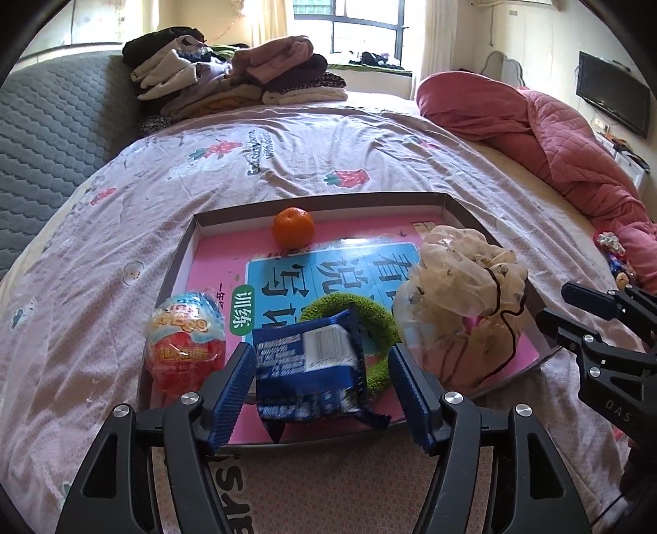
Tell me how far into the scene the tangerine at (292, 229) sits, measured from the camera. 23 centimeters
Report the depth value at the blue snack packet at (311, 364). 11 centimeters
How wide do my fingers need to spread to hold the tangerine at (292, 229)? 4 centimeters
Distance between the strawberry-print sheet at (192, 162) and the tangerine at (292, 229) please 34 centimeters
